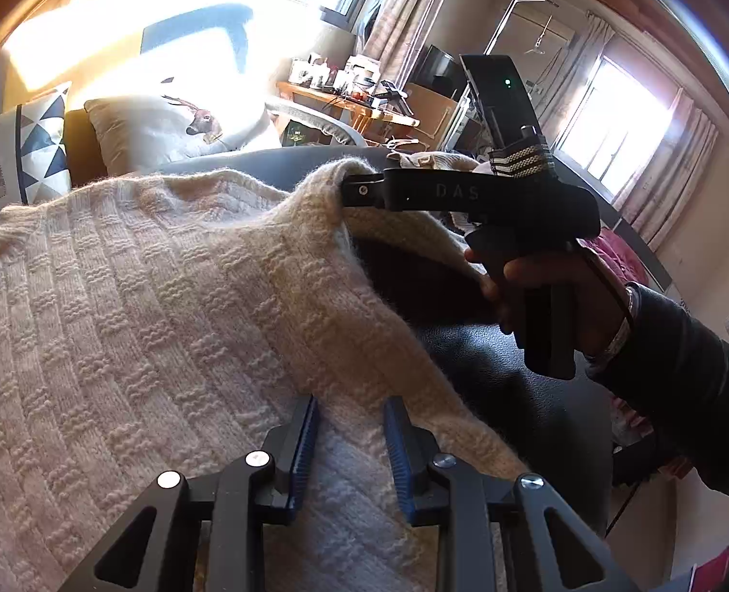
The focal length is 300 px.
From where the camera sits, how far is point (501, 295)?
0.183 m

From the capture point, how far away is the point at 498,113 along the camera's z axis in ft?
0.427

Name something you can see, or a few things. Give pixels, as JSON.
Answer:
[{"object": "dark sleeve", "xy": [684, 364]}]

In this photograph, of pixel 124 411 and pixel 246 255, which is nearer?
pixel 124 411

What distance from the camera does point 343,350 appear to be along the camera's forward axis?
136 mm

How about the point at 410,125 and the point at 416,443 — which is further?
the point at 410,125

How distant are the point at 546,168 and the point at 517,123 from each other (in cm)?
3.0

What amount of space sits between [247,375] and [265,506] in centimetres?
6.6

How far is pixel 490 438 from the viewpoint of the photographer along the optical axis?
0.402 feet

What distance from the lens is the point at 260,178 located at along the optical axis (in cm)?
28.7

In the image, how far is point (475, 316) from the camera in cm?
22.1

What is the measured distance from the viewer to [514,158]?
0.440ft

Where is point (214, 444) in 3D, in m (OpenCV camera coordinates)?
(-0.055, 0.054, 0.089)

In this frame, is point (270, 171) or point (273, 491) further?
point (270, 171)

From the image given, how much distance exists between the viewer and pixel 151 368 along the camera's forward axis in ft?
0.325

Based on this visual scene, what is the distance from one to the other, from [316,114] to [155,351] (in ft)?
2.625

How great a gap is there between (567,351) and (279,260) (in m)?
0.193

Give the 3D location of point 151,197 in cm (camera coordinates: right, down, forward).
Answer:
(-16.0, -8.1, 17.6)
